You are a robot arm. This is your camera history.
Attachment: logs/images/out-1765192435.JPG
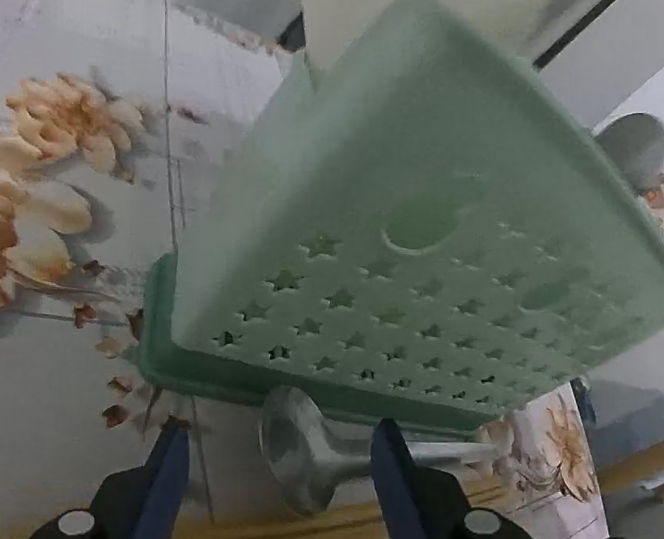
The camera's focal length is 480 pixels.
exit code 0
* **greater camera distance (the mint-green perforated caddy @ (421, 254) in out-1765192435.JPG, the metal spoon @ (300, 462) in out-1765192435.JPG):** metal spoon
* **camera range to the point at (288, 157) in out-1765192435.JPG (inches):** 4.2
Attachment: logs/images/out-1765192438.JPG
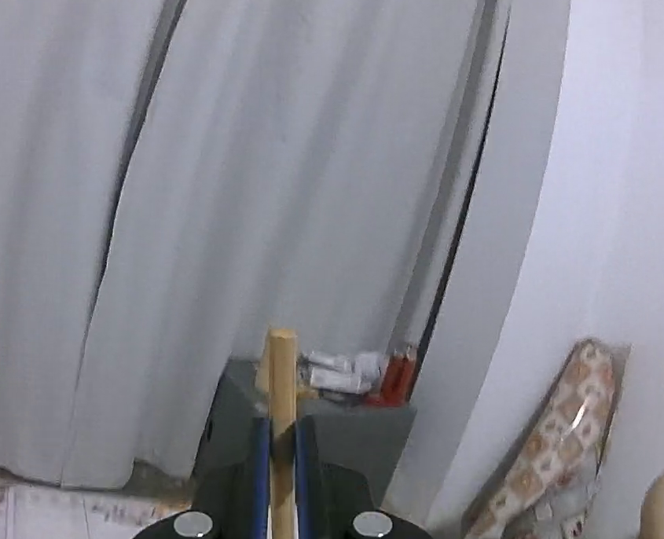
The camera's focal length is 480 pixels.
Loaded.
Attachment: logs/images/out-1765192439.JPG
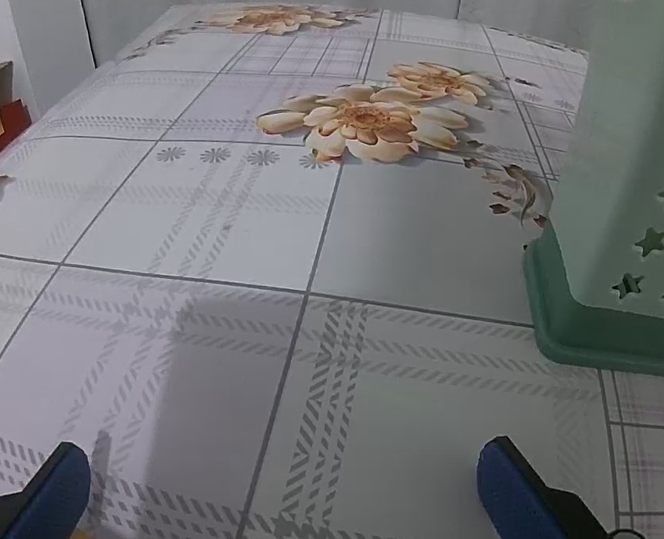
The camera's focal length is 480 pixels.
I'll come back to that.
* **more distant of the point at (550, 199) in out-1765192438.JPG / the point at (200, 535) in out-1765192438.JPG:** point at (550, 199) in out-1765192438.JPG
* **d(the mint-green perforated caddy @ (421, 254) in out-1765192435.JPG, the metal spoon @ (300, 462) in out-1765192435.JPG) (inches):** 3.3
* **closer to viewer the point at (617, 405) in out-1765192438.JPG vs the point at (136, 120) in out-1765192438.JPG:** point at (136, 120) in out-1765192438.JPG
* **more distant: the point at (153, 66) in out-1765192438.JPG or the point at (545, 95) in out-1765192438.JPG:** point at (545, 95) in out-1765192438.JPG
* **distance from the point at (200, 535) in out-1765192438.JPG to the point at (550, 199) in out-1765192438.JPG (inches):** 59.7
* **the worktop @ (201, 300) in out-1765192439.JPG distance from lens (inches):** 5.9
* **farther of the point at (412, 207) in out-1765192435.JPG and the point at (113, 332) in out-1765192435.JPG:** point at (113, 332) in out-1765192435.JPG
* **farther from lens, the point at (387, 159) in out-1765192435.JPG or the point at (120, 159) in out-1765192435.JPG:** point at (120, 159) in out-1765192435.JPG
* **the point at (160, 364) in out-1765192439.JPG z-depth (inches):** 5.2
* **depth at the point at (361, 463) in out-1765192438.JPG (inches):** 52.9
